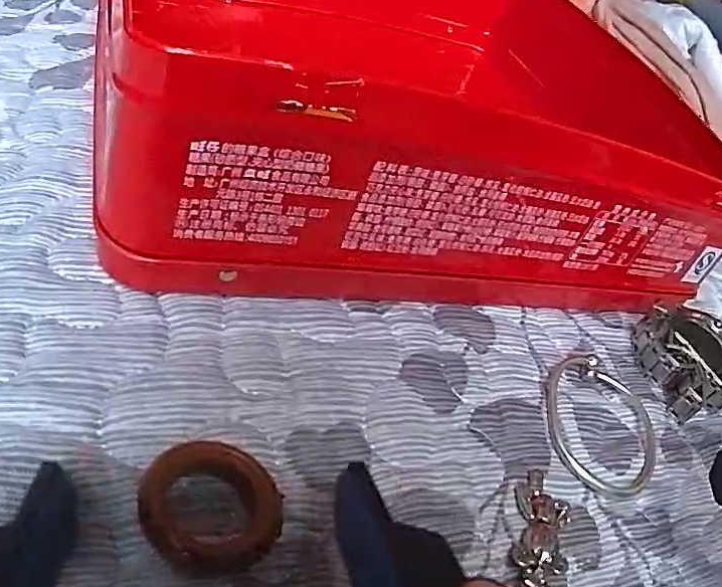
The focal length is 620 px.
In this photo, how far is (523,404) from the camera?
0.589 feet

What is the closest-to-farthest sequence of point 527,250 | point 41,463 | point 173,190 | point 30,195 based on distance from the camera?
point 41,463 < point 173,190 < point 30,195 < point 527,250

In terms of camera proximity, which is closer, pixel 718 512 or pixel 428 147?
pixel 428 147

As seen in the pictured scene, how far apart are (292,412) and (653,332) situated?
5.74 inches

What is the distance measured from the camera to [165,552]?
109mm

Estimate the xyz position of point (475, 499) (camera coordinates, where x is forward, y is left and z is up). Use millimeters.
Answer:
(151, -31, -51)

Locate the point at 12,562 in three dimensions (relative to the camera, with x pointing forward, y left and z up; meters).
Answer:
(0.071, 0.048, -0.038)

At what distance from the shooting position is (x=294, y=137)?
13.2 cm

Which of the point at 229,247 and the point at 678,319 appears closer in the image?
the point at 229,247

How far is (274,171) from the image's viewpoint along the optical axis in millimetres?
138

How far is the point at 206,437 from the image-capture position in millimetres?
134

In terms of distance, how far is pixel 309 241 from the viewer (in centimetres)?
15.8

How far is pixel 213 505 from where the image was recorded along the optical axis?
0.406 ft

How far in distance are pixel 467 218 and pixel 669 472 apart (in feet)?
0.366

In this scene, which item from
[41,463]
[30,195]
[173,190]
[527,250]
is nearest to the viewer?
[41,463]

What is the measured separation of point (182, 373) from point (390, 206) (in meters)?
0.066

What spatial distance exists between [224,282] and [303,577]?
7.8 centimetres

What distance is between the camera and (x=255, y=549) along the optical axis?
0.115m

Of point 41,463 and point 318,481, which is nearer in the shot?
point 41,463

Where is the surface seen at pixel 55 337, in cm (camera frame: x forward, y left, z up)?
(13.6, 7.3, -1.0)

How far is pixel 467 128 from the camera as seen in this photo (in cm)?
14.4

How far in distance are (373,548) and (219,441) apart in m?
0.054

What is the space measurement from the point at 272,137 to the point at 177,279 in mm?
48
